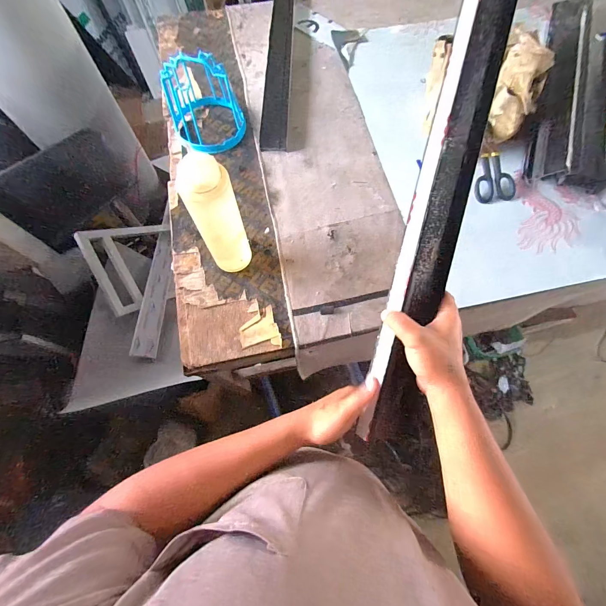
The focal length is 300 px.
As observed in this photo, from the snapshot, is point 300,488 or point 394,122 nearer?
point 300,488

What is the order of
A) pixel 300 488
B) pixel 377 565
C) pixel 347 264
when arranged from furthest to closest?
pixel 347 264 → pixel 300 488 → pixel 377 565

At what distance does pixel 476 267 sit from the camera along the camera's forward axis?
67.8 cm

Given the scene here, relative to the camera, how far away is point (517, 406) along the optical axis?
1.311m

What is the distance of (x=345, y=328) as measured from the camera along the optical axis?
0.605m

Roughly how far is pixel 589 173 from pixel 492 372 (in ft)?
3.016

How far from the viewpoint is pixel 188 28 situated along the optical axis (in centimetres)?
100.5

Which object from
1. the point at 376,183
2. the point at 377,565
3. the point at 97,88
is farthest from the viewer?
the point at 97,88

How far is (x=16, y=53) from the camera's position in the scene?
1021 millimetres

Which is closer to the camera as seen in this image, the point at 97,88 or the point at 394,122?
the point at 394,122

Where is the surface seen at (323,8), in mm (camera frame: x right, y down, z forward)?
(68, -982, 1012)

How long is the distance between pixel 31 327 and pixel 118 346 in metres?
0.312

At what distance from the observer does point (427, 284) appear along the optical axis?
397 mm

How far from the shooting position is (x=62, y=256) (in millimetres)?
1219

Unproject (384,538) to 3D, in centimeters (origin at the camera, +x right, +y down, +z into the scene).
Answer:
(7.0, 20.3, 26.2)

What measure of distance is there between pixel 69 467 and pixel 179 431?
0.339 meters

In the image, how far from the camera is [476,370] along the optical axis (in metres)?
1.409

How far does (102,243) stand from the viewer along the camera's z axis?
1064mm

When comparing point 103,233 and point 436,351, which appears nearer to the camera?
point 436,351

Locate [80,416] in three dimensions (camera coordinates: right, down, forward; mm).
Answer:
(-681, 348, 928)

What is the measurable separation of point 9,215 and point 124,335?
1.954ft

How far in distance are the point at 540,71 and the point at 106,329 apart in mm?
1310

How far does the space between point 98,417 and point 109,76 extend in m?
2.292
